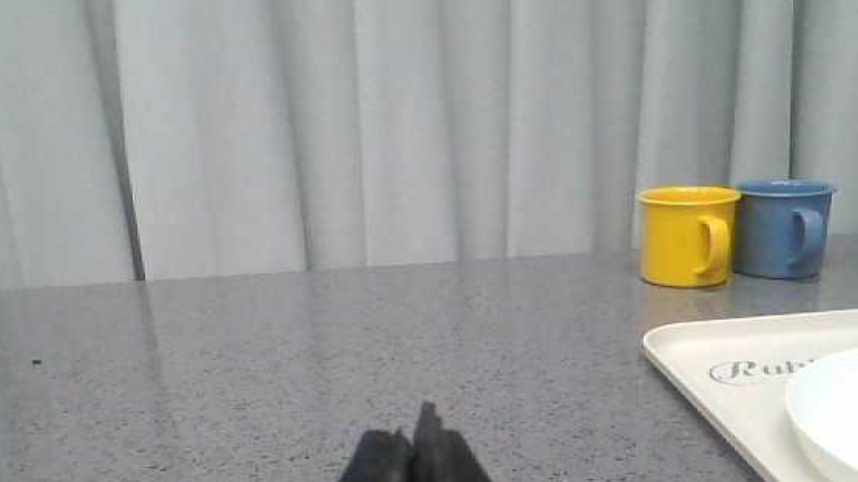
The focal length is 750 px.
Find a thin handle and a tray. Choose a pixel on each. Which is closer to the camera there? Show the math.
Thin handle: at (713, 224), depth ≈ 55.4 cm
Tray: at (730, 366), depth ≈ 42.6 cm
Compare the depths: 42.6 < 55.4
Closer to the camera: tray
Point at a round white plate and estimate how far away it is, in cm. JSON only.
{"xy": [847, 397], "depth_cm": 36.3}
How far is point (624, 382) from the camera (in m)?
0.421
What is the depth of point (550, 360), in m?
0.460
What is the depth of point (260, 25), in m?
0.650
